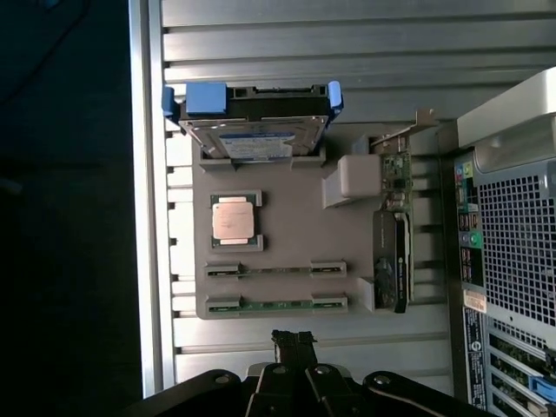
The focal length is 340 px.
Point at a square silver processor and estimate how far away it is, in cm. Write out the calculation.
Position in the image: (232, 216)
Endpoints: (233, 201), (233, 244)
Apparent span = 244 - 201 = 43 px
Physical span ≈ 4.5 cm
Depth = focal length × physical span / apparent span = 340 × 4.5 / 43 = 35.6 cm
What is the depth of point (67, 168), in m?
1.217
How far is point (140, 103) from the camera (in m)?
0.382
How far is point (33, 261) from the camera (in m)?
1.203
